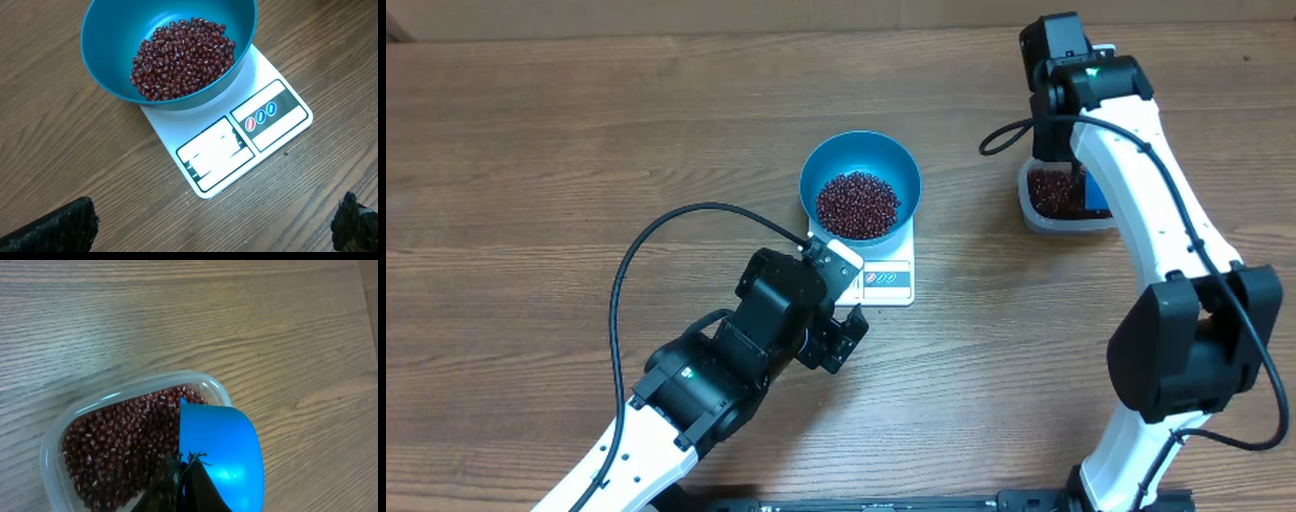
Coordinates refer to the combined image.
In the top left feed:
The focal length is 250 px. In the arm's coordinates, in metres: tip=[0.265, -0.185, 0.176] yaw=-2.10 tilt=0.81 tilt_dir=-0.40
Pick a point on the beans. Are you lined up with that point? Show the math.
Beans: at (180, 55)
Going straight down, the gripper lands at: (241, 214)
Error right in the picture: about -0.060 m
Error up in the picture: about 0.160 m
Picture right, in the arm's axes = (cos(yaw), sin(yaw)) = (cos(-2.10), sin(-2.10)) = (-0.505, -0.863)
Picture up, in the arm's axes = (-sin(yaw), cos(yaw)) = (0.863, -0.505)
Move = error right * picture right + error up * picture up = -0.060 * (-0.505, -0.863) + 0.160 * (0.863, -0.505) = (0.168, -0.029) m
Target = tip + move = (0.265, -0.185) + (0.168, -0.029) = (0.433, -0.214) m
Distance to move = sqrt(0.168^2 + (-0.029)^2) = 0.170 m
Lined up (within 0.02 m)? 0.170 >= 0.02, so no
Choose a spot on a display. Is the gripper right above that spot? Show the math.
Display: at (213, 152)
Going straight down, the gripper lands at: (241, 214)
Error right in the picture: about -0.028 m
Error up in the picture: about 0.062 m
Picture right, in the arm's axes = (cos(yaw), sin(yaw)) = (cos(-2.10), sin(-2.10)) = (-0.505, -0.863)
Picture up, in the arm's axes = (-sin(yaw), cos(yaw)) = (0.863, -0.505)
Move = error right * picture right + error up * picture up = -0.028 * (-0.505, -0.863) + 0.062 * (0.863, -0.505) = (0.068, -0.007) m
Target = tip + move = (0.265, -0.185) + (0.068, -0.007) = (0.333, -0.192) m
Distance to move = sqrt(0.068^2 + (-0.007)^2) = 0.068 m
Lined up (within 0.02 m)? 0.068 >= 0.02, so no
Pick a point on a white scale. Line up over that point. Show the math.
White scale: at (270, 119)
Going straight down, the gripper lands at: (241, 214)
Error right in the picture: about 0.034 m
Error up in the picture: about 0.097 m
Picture right, in the arm's axes = (cos(yaw), sin(yaw)) = (cos(-2.10), sin(-2.10)) = (-0.505, -0.863)
Picture up, in the arm's axes = (-sin(yaw), cos(yaw)) = (0.863, -0.505)
Move = error right * picture right + error up * picture up = 0.034 * (-0.505, -0.863) + 0.097 * (0.863, -0.505) = (0.067, -0.078) m
Target = tip + move = (0.265, -0.185) + (0.067, -0.078) = (0.332, -0.263) m
Distance to move = sqrt(0.067^2 + (-0.078)^2) = 0.103 m
Lined up before the move (within 0.02 m)? 0.103 >= 0.02, so no
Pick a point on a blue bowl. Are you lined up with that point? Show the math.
Blue bowl: at (111, 17)
Going straight down, the gripper lands at: (241, 214)
Error right in the picture: about -0.129 m
Error up in the picture: about 0.193 m
Picture right, in the arm's axes = (cos(yaw), sin(yaw)) = (cos(-2.10), sin(-2.10)) = (-0.505, -0.863)
Picture up, in the arm's axes = (-sin(yaw), cos(yaw)) = (0.863, -0.505)
Move = error right * picture right + error up * picture up = -0.129 * (-0.505, -0.863) + 0.193 * (0.863, -0.505) = (0.232, 0.014) m
Target = tip + move = (0.265, -0.185) + (0.232, 0.014) = (0.497, -0.171) m
Distance to move = sqrt(0.232^2 + 0.014^2) = 0.232 m
Lined up (within 0.02 m)? 0.232 >= 0.02, so no
